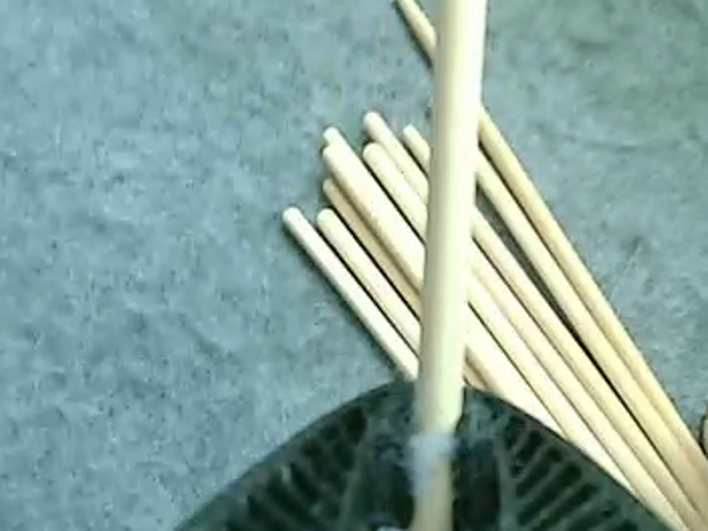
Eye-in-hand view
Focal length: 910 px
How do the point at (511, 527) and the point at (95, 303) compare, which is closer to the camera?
The point at (511, 527).

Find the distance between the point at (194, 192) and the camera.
28.1 centimeters.

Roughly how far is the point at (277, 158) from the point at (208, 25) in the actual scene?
5.4 centimeters.

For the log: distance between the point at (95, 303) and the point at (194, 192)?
4.2 centimeters.

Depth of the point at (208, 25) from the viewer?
30.2 centimeters.

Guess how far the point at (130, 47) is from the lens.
30.2 centimeters.

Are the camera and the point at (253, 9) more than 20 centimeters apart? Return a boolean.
True

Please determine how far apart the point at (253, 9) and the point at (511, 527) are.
23.8 centimeters.

